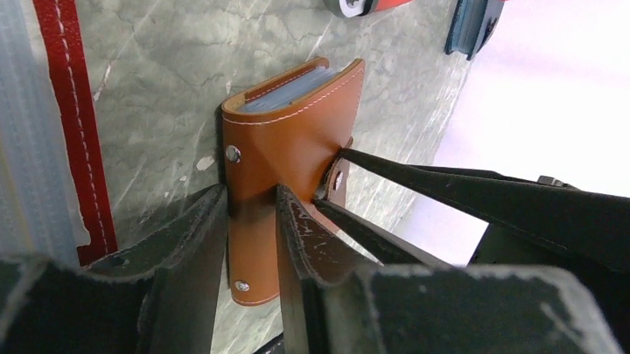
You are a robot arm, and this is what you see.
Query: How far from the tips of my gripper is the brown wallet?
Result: 2.6cm
